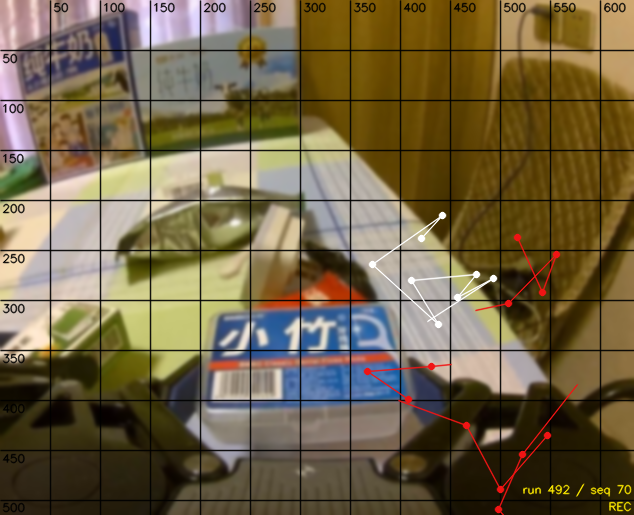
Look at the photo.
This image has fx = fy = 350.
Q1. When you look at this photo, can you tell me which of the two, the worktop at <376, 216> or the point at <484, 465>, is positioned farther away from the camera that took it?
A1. the worktop at <376, 216>

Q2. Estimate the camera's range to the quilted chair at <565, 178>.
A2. 21.5 inches

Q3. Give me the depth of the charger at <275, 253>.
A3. 8.9 inches

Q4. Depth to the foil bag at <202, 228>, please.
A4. 12.1 inches

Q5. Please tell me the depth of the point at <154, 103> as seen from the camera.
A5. 20.2 inches

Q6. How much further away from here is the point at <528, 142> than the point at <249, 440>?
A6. 20.0 inches

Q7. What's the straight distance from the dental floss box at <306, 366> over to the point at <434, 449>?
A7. 2.6 inches

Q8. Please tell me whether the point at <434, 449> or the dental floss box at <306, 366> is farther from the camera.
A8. the dental floss box at <306, 366>

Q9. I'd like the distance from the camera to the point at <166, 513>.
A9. 1.6 inches

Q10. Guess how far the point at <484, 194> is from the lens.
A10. 31.0 inches

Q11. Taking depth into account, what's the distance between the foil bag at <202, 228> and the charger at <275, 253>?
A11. 4.5 inches

